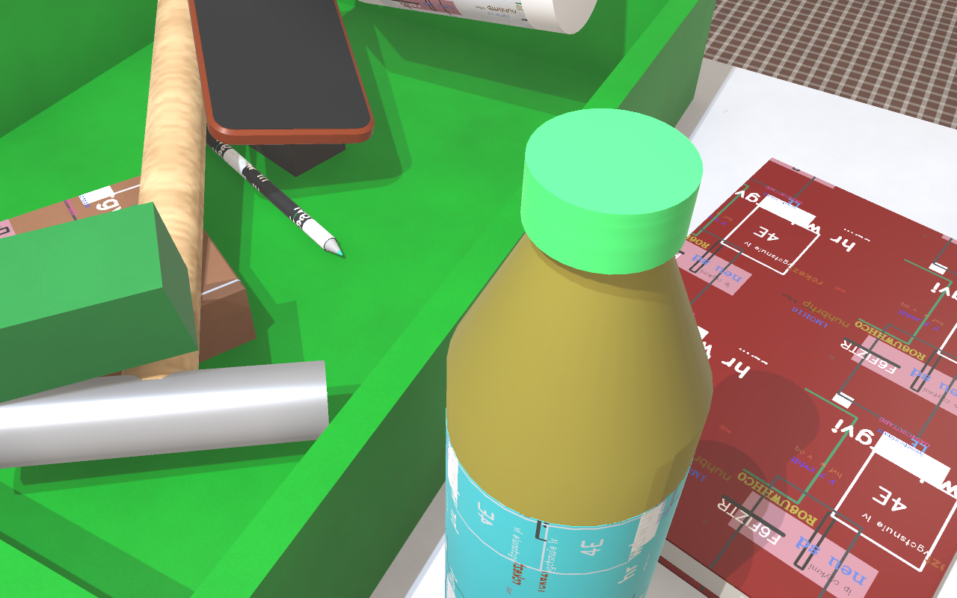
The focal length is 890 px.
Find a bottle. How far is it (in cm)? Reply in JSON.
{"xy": [579, 371], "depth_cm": 16.1}
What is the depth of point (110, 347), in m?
0.268
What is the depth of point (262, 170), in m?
0.429
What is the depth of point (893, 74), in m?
1.897
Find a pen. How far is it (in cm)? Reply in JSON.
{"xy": [274, 195], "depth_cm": 40.6}
